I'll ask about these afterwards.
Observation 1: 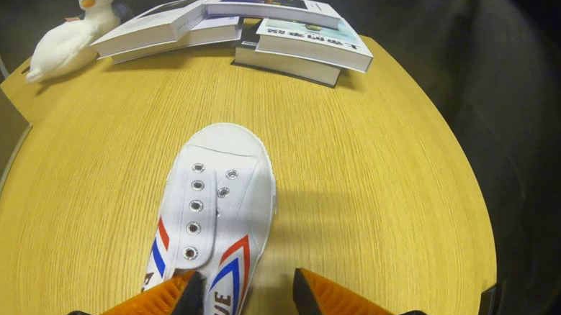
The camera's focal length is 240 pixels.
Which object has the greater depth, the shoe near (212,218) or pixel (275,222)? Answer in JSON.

{"result": "pixel (275,222)"}

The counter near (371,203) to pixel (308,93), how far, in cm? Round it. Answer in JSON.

{"result_cm": 18}

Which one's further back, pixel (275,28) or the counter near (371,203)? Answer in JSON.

{"result": "pixel (275,28)"}

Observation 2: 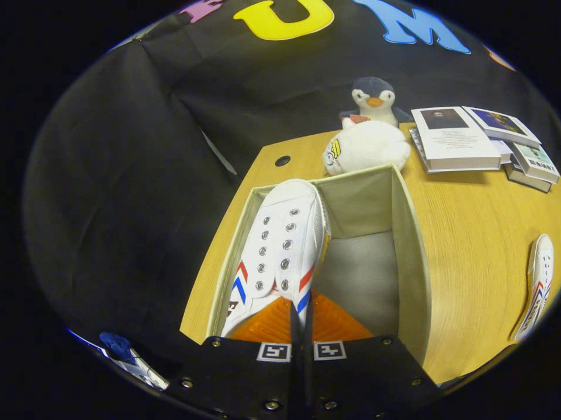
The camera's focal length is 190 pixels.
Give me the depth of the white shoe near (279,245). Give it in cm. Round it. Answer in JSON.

{"result_cm": 15}

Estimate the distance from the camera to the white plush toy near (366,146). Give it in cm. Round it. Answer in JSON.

{"result_cm": 33}

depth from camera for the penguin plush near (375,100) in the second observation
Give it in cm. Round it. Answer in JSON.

{"result_cm": 32}

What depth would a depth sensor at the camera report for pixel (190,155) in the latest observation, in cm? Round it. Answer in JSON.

{"result_cm": 77}

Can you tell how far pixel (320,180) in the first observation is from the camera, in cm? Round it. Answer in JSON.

{"result_cm": 22}

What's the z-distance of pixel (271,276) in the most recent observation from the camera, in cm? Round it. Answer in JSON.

{"result_cm": 14}

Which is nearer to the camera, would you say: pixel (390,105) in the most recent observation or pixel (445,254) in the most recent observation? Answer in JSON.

{"result": "pixel (445,254) in the most recent observation"}

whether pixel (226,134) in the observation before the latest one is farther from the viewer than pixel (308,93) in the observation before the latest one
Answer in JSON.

{"result": false}

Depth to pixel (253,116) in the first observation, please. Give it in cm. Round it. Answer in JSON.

{"result_cm": 27}

